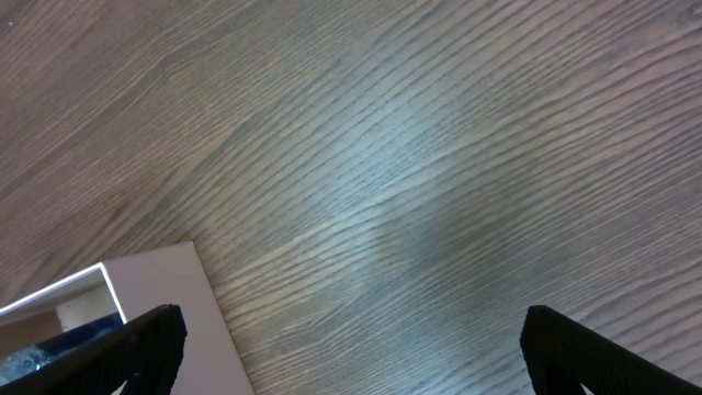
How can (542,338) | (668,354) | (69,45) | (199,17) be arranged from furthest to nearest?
(69,45)
(199,17)
(668,354)
(542,338)

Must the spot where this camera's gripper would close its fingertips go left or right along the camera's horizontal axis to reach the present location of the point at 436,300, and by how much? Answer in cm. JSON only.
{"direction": "right", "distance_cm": 7.6}

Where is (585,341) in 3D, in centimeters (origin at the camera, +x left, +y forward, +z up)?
(-4.8, 7.1, -2.9)

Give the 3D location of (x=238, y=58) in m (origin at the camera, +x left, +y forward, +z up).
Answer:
(0.105, 0.339, 0.131)

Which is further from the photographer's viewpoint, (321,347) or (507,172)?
(321,347)

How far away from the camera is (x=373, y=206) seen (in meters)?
0.316

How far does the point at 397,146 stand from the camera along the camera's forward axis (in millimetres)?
312

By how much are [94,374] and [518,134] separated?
306 millimetres

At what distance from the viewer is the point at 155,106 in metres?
0.358

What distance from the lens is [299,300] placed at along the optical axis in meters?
0.331

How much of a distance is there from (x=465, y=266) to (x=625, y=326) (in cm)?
13.0

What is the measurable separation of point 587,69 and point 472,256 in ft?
0.577

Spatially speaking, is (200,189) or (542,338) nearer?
(542,338)

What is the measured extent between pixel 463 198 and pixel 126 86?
1.152 feet

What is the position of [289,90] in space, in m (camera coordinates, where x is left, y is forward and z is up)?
(0.055, 0.330, 0.098)

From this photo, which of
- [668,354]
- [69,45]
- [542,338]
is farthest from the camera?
[69,45]

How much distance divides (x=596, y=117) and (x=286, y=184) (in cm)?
26.5

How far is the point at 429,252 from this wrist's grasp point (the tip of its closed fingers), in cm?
22.5

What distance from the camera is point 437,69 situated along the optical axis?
0.998 ft

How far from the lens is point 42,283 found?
387 millimetres

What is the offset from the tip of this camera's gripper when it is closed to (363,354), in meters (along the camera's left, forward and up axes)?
(-0.014, 0.225, -0.108)

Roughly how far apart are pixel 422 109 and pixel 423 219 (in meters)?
0.096

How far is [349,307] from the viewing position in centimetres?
32.2

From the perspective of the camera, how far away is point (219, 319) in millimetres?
339

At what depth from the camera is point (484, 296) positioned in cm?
29.9

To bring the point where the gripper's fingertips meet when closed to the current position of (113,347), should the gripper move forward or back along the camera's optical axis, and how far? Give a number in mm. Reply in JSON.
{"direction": "back", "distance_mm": 25}

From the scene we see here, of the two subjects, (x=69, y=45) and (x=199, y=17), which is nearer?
(x=199, y=17)
